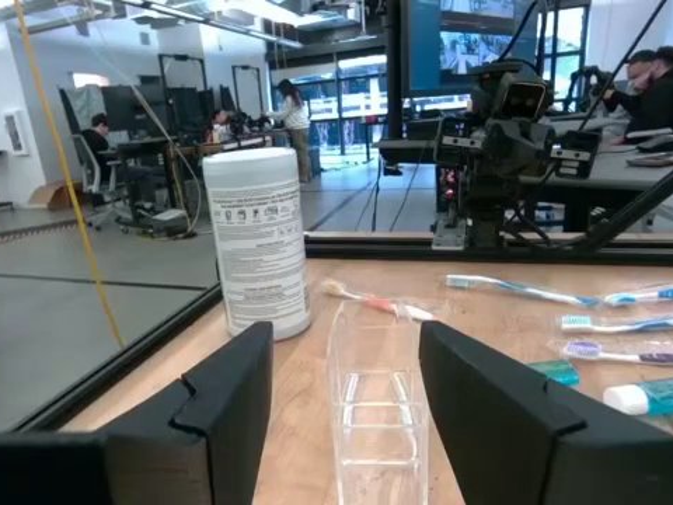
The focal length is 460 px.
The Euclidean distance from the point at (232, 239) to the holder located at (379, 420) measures 0.24 m.
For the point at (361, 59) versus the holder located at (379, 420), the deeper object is the point at (361, 59).
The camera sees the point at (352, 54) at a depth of 5.33 m.
